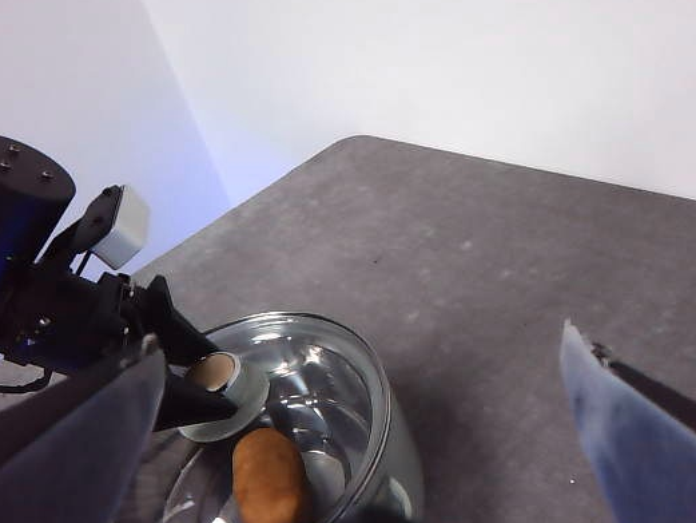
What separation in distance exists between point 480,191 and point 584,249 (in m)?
0.200

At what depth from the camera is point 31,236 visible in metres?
0.337

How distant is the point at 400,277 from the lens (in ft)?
2.498

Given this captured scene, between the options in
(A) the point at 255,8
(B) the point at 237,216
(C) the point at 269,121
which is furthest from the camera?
(C) the point at 269,121

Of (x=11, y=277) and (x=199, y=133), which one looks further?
(x=199, y=133)

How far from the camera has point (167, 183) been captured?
1.602 m

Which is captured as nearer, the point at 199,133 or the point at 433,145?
the point at 433,145

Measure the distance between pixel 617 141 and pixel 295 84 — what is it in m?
0.649

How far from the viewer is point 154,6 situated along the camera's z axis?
1.401 meters

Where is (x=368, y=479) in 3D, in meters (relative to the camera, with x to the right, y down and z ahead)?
(0.013, 0.144, 0.406)

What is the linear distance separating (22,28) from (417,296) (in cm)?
108.3

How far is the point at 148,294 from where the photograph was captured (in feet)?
1.441

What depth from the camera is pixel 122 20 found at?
1387 mm

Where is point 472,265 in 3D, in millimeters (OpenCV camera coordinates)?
(154, 5, 743)

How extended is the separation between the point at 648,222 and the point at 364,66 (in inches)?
21.00

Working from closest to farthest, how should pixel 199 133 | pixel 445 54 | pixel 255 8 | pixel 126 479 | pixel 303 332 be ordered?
pixel 126 479 → pixel 303 332 → pixel 445 54 → pixel 255 8 → pixel 199 133

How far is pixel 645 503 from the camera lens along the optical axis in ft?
0.243

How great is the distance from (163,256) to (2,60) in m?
0.678

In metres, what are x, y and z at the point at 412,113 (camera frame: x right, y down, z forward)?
(0.108, -0.250, 1.001)

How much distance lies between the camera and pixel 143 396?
97 millimetres

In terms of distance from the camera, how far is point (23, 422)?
76 mm

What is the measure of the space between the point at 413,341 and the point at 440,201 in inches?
11.05

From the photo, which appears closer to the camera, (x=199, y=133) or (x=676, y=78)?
(x=676, y=78)
